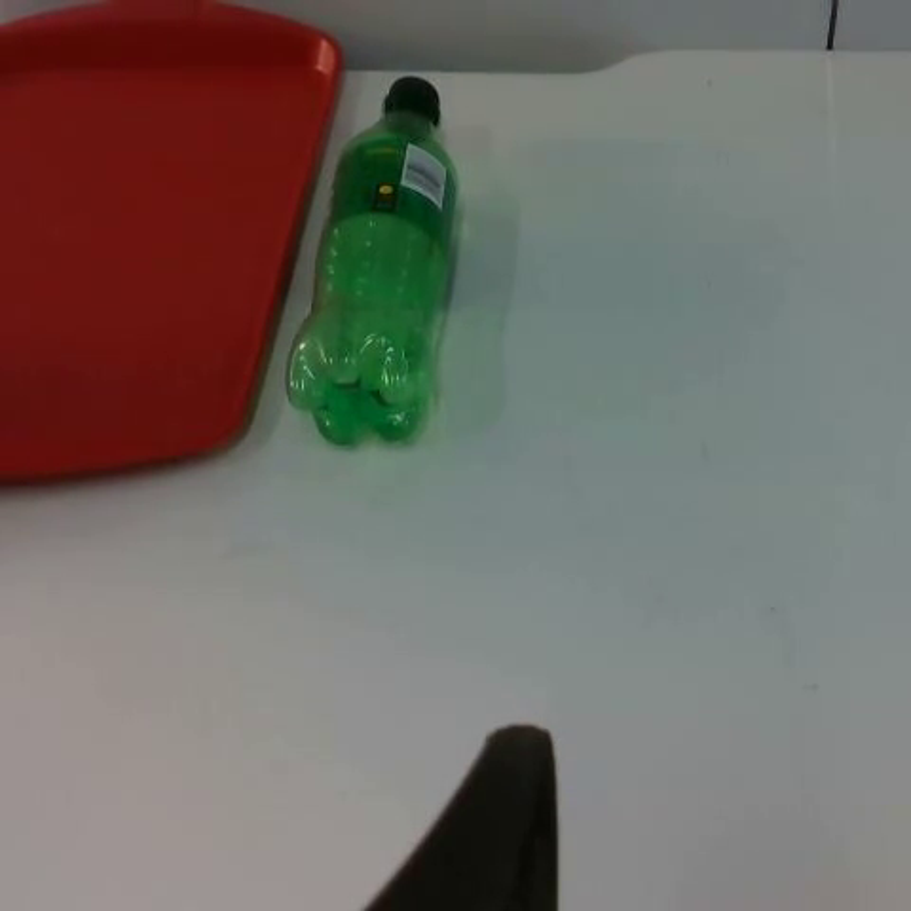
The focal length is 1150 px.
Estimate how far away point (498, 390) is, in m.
0.535
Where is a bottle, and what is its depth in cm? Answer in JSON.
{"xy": [361, 371], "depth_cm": 48.7}
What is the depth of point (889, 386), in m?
0.527
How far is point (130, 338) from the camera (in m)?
0.561
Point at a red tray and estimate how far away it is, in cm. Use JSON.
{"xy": [166, 122], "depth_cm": 67.9}
